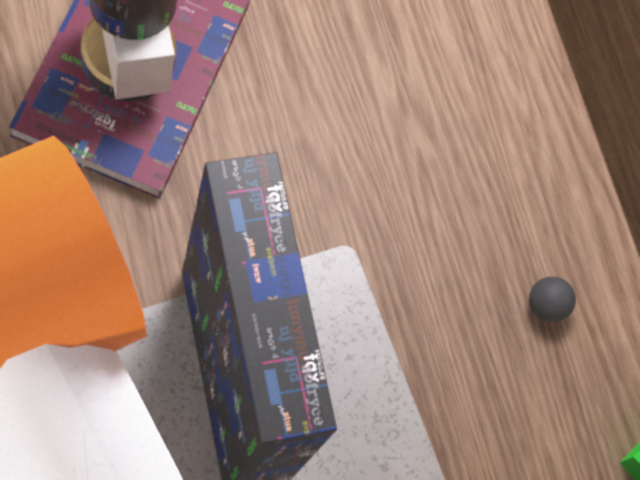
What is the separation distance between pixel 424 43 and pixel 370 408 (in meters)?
0.368

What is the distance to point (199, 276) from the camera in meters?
1.126

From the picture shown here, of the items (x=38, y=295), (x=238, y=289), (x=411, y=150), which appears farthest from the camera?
(x=411, y=150)

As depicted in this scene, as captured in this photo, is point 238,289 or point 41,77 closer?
point 238,289

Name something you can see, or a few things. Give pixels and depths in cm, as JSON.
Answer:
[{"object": "ball", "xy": [552, 299], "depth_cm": 125.5}]

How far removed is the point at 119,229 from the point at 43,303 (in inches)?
27.43

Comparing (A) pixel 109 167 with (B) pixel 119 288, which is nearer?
(B) pixel 119 288

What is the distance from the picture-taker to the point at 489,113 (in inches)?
53.10

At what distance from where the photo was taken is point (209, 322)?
1109 millimetres

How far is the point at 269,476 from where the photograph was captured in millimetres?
1115

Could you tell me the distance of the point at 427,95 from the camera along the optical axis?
134.4 centimetres

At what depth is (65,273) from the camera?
0.564 meters

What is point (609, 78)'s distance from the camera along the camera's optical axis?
6.558 feet

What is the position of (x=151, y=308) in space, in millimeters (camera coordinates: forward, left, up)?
(1236, 150, -61)

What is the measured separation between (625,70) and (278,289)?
1111mm

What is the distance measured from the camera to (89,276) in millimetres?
568

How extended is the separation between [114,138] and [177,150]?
0.058 m

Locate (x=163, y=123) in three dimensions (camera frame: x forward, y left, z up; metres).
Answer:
(1.269, 0.143, 0.106)
